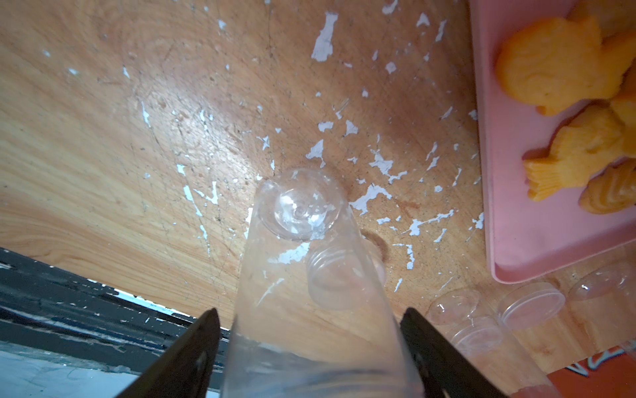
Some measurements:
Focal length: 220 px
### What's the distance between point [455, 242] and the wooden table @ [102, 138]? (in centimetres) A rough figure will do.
26 cm.

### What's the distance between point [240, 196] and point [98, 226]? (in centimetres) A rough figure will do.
10 cm.

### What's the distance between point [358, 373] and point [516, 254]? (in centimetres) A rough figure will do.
22 cm.

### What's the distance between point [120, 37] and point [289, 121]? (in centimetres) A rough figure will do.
8 cm.

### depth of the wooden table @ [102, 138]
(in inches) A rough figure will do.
5 in.

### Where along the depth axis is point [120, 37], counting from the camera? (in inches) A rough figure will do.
4 in.

